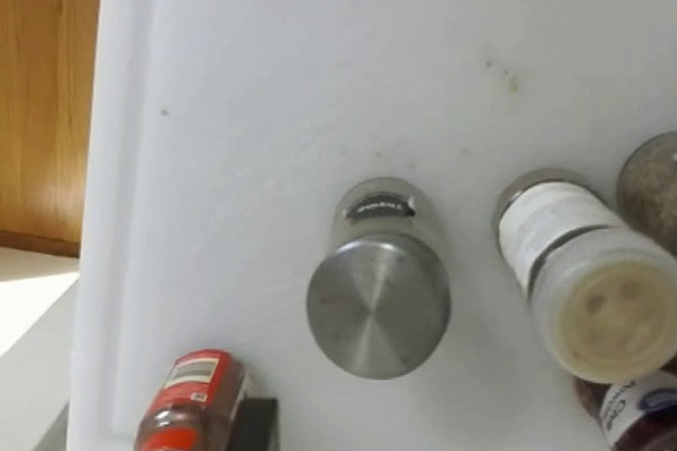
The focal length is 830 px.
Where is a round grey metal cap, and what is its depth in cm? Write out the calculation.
Pixel: (378, 295)
Edges: (306, 306), (450, 306)
Apparent size = 450 - 306 = 144 px
Actual size ≈ 4.4 cm
Distance = focal length · actual size / apparent size = 830 · 4.4 / 144 = 25.4 cm
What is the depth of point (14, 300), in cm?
122.1
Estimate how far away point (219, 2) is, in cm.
31.1
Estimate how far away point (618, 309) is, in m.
0.248
